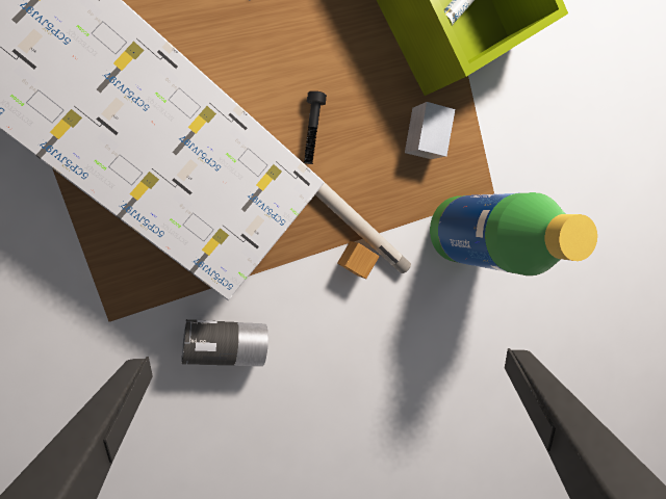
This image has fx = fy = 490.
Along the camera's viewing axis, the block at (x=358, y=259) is 0.397 m out.
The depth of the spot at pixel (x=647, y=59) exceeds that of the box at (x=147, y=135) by 0.185 m.
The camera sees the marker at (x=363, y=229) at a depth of 0.406 m.
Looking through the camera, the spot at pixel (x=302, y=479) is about 0.422 m away.
